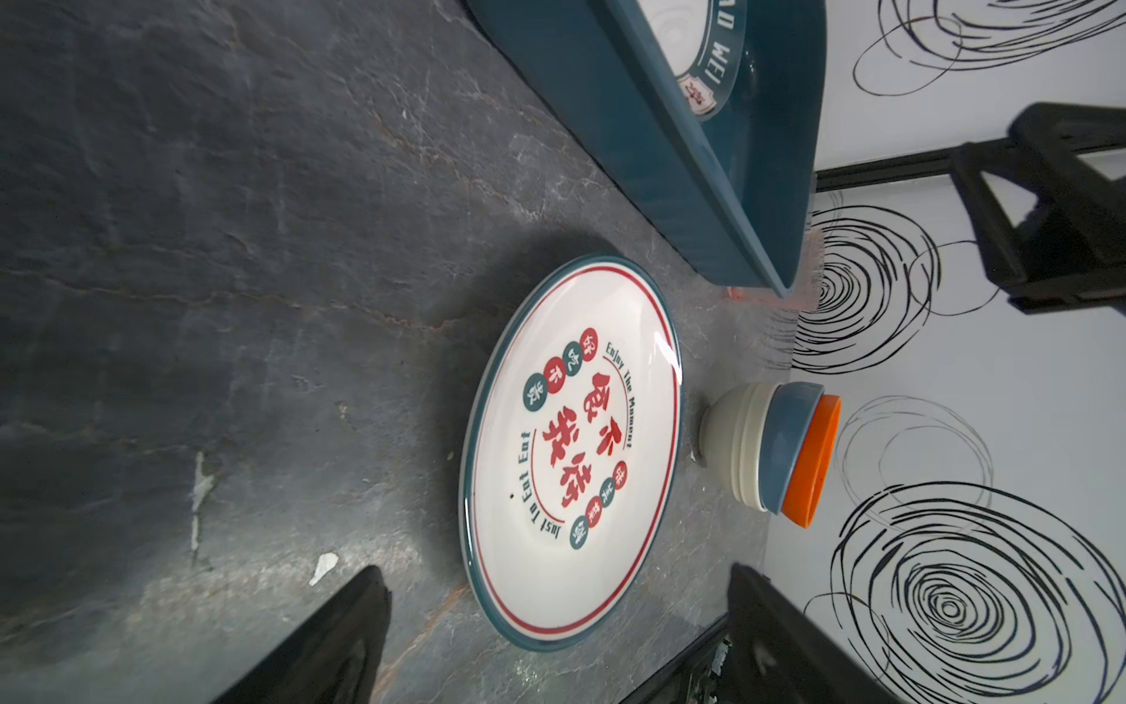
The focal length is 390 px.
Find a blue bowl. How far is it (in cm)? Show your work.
Location: (795, 399)
Edges: (760, 499), (802, 381)
Size in pixels = √((802 - 760)² + (499 - 381)²) = 125 px
True size ≈ 10.3 cm
Depth = focal length × true size / size in pixels = 390 × 10.3 / 125 = 32.1 cm
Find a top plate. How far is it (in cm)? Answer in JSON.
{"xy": [572, 438], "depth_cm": 23.3}
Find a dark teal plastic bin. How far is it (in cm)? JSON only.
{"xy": [725, 206], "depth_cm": 20.6}
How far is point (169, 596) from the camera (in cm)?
10.6
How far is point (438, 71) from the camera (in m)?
0.152
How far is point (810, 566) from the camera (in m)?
0.682
